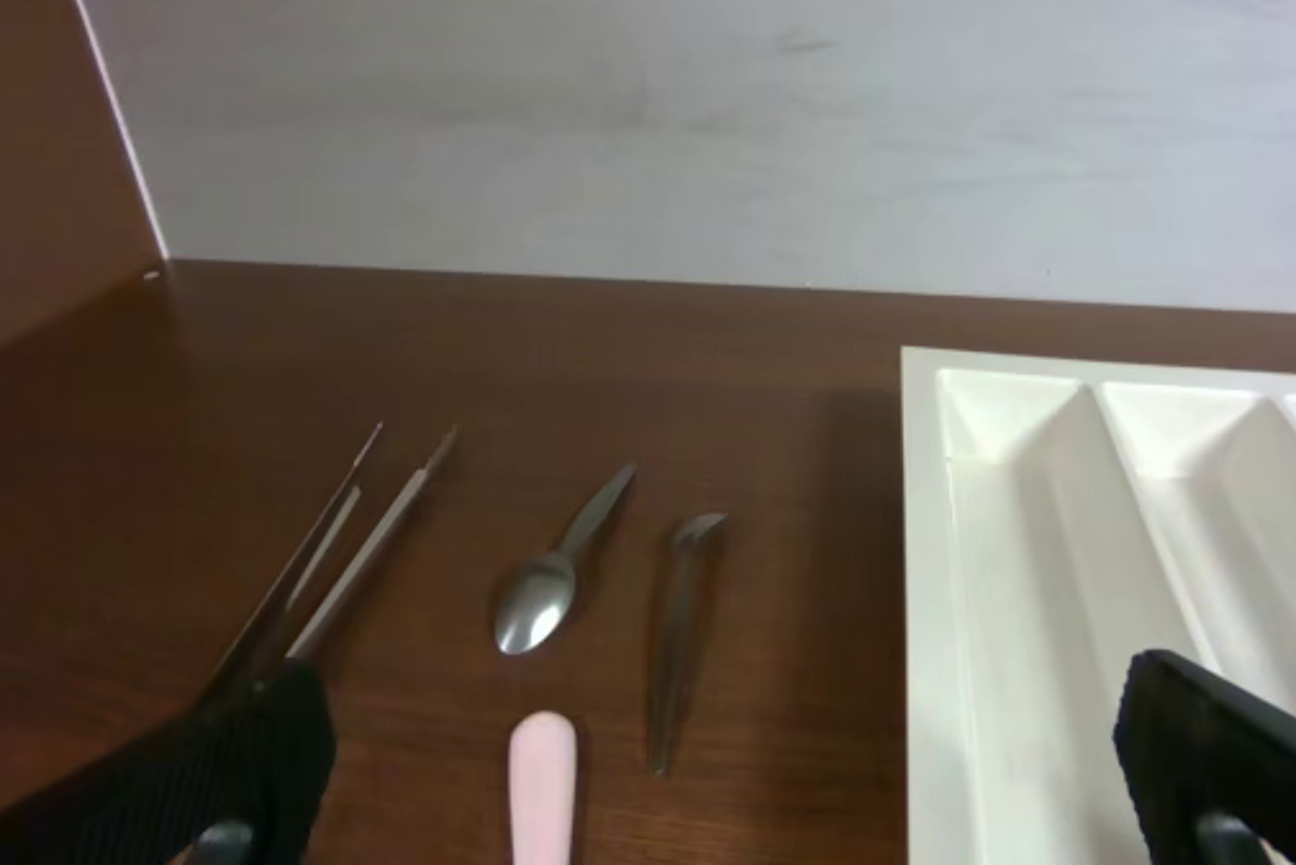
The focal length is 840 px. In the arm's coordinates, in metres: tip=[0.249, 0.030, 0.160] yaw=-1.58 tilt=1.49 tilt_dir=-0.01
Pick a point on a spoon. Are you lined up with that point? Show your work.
Spoon: pixel (537, 596)
Where the gripper would land if lowered straight down: below the picture
Gap right in the picture ≈ -0.077 m
Gap up in the picture ≈ 0.185 m
Picture right, in the arm's axes = (cos(yaw), sin(yaw)) = (cos(-1.58), sin(-1.58)) = (-0.009, -1.000)
Picture up, in the arm's axes = (-sin(yaw), cos(yaw)) = (1.000, -0.009)
Move = gap right * picture right + gap up * picture up = -0.077 * (-0.009, -1.000) + 0.185 * (1.000, -0.009) = (0.186, 0.075) m
Goal = tip + move = (0.249, 0.030) + (0.186, 0.075) = (0.435, 0.105) m
Length of the move = sqrt(0.186^2 + 0.075^2) = 0.201 m
Lined up (within 0.02 m)? 0.201 >= 0.02, so no
